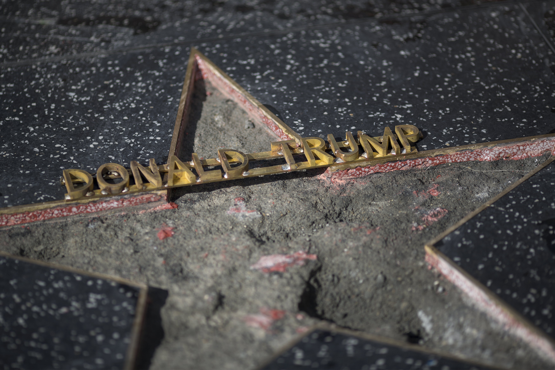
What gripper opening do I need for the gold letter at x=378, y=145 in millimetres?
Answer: The true width of the gold letter at x=378, y=145 is 46 millimeters.
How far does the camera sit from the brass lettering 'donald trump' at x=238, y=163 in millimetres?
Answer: The range from the camera to the brass lettering 'donald trump' at x=238, y=163 is 711 millimeters.
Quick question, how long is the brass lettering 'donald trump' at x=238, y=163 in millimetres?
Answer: The longest visible dimension of the brass lettering 'donald trump' at x=238, y=163 is 417 millimeters.
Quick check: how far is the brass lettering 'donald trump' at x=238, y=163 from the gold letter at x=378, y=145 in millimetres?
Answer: From the brass lettering 'donald trump' at x=238, y=163 to the gold letter at x=378, y=145 it is 169 millimeters.
